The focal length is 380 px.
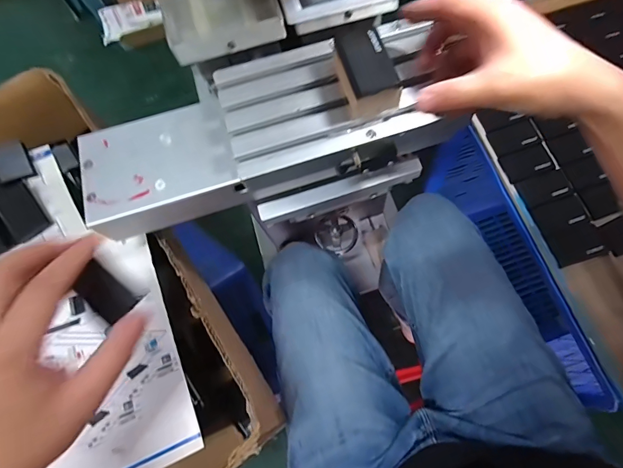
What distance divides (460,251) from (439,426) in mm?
226

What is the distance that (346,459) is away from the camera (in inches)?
18.15

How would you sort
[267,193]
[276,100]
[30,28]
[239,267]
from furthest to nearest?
[30,28] → [239,267] → [267,193] → [276,100]

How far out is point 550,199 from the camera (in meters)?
0.49

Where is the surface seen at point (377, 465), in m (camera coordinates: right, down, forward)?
(0.081, 0.275, 0.463)

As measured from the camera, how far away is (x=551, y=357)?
457 mm

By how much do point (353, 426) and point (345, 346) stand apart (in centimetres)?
9.5

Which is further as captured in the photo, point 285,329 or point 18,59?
point 18,59

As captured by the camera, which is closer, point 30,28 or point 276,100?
point 276,100

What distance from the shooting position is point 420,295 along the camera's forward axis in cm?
50.4

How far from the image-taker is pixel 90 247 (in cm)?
31.0

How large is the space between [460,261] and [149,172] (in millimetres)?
370

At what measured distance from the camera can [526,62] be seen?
0.26 m

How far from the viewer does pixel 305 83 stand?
1.256 feet

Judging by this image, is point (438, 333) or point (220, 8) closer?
point (220, 8)

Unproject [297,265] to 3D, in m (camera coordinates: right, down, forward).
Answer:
(-0.017, 0.044, 0.544)

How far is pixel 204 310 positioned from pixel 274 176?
0.557ft

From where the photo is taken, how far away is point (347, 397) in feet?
1.60

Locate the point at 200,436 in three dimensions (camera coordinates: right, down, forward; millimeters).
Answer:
(-112, 207, 413)

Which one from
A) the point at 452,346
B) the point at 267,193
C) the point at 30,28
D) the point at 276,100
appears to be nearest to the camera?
the point at 276,100

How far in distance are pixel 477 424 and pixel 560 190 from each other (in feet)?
1.07

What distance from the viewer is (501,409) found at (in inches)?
17.36

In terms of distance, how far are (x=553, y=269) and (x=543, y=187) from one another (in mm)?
115
